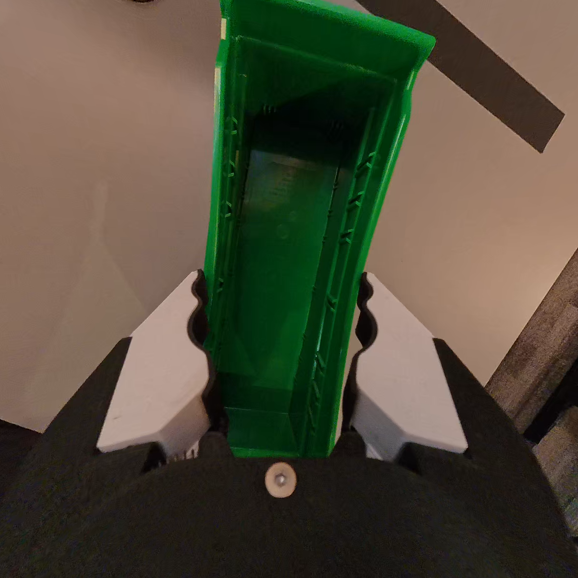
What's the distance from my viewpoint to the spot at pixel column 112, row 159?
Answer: 27 cm
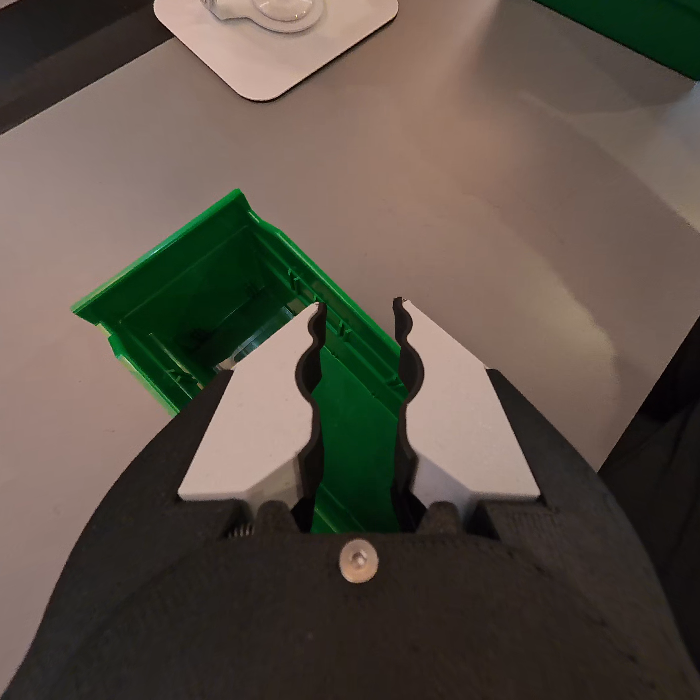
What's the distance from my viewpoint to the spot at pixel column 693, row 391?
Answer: 34 cm
